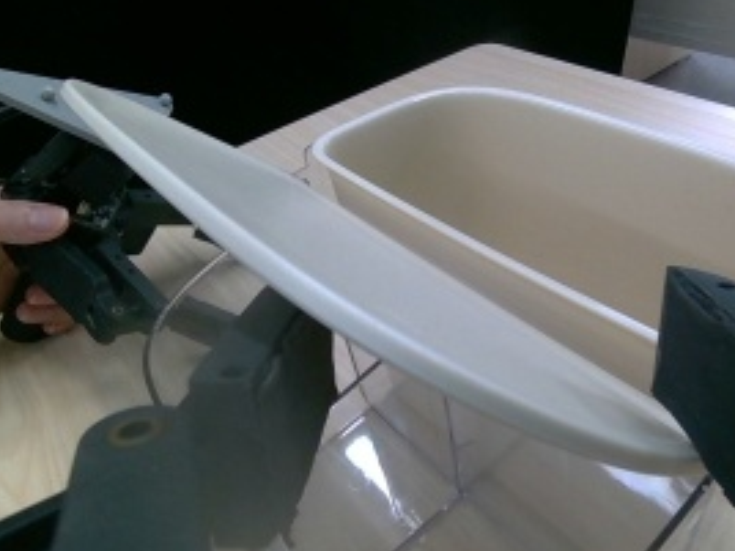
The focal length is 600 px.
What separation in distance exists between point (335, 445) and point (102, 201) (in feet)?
0.562

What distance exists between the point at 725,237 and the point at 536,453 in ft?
0.430

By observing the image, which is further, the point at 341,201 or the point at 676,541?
the point at 341,201

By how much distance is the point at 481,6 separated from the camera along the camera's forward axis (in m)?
1.131

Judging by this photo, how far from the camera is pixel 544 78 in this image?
1.822 feet

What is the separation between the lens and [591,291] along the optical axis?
0.219 metres

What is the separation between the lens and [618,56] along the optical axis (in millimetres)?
1540

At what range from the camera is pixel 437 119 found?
233mm

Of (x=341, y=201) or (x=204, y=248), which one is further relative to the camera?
(x=204, y=248)

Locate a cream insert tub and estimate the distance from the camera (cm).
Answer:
(580, 206), 21.0 cm

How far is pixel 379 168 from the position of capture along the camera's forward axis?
0.752 ft

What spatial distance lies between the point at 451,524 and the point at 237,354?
0.194 m

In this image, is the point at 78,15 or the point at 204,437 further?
the point at 78,15

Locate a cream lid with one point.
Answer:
(346, 275)

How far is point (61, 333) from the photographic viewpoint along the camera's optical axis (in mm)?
391

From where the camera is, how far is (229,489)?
0.246ft

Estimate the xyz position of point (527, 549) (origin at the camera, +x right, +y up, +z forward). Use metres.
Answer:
(0.062, -0.106, 0.225)

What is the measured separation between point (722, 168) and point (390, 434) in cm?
18.3

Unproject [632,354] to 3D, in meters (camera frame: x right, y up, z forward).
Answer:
(0.054, -0.016, 0.116)
